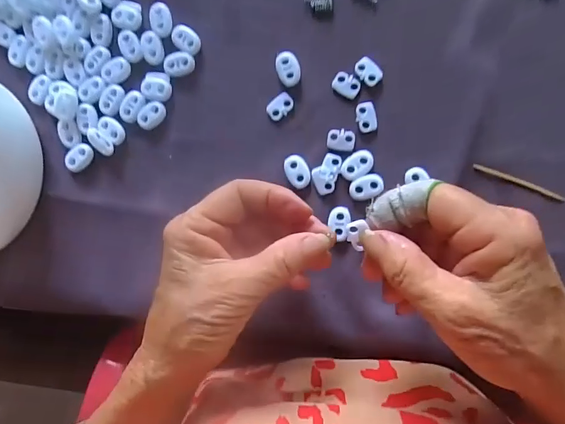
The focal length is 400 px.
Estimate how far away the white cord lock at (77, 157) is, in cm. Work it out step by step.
Opposite edges: (66, 168), (91, 147)
Actual size ~ 2.4 cm
Apparent size = sqrt((91 - 66)**2 + (168 - 147)**2) = 33 px
Depth = focal length * actual size / apparent size = 400 * 2.4 / 33 = 29.1 cm
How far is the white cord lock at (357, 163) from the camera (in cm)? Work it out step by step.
Opposite edges: (340, 173), (373, 156)
Actual size ~ 2.5 cm
Apparent size = sqrt((373 - 340)**2 + (173 - 156)**2) = 37 px
Depth = focal length * actual size / apparent size = 400 * 2.5 / 37 = 27.0 cm
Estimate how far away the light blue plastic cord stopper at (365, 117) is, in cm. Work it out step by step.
Opposite edges: (366, 101), (366, 133)
Actual size ~ 2.2 cm
Apparent size = 133 - 101 = 32 px
Depth = focal length * actual size / apparent size = 400 * 2.2 / 32 = 27.5 cm
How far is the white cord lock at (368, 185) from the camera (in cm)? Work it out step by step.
Opposite edges: (348, 188), (384, 188)
Actual size ~ 2.3 cm
Apparent size = 384 - 348 = 36 px
Depth = focal length * actual size / apparent size = 400 * 2.3 / 36 = 25.6 cm
